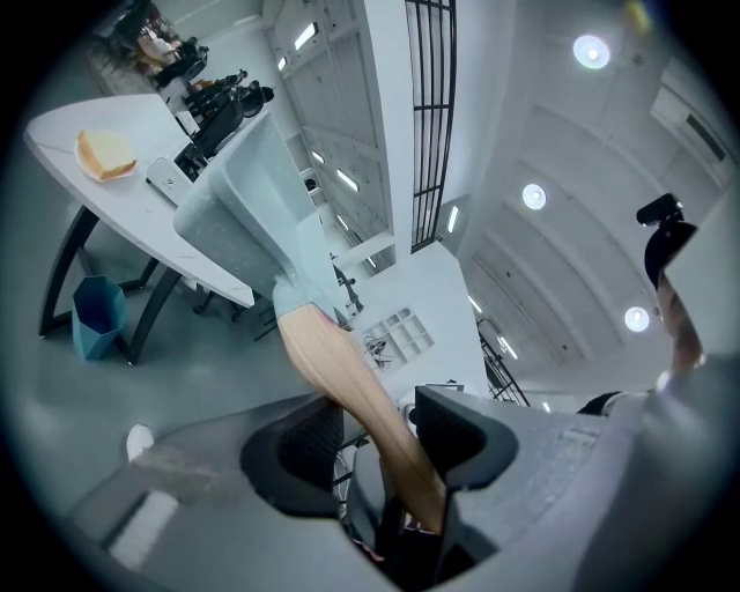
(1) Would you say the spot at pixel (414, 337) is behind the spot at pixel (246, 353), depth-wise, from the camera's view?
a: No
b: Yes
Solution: b: Yes
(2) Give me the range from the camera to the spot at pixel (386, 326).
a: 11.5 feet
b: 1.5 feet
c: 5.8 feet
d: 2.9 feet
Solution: a: 11.5 feet
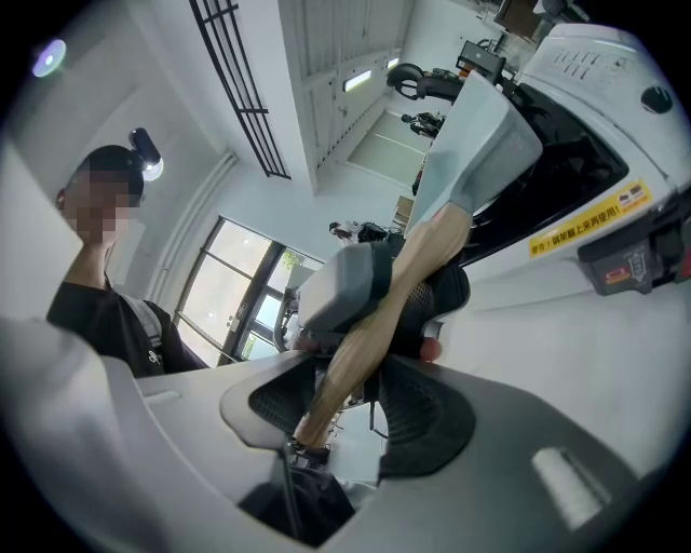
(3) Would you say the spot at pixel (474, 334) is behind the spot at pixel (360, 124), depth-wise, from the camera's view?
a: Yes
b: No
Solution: b: No
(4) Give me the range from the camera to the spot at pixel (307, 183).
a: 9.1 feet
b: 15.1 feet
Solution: a: 9.1 feet
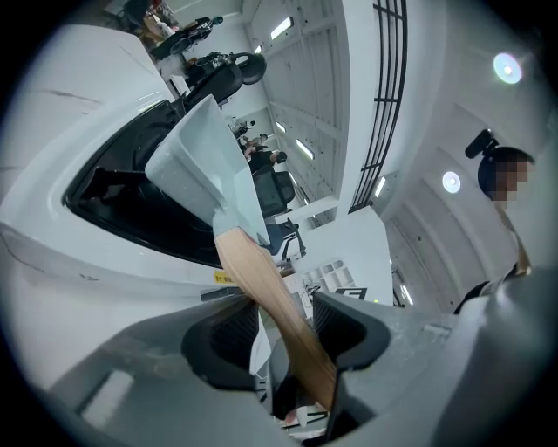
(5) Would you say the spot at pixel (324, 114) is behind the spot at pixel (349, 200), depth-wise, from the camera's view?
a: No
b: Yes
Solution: a: No
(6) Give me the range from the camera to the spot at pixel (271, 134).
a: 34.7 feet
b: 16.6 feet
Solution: b: 16.6 feet
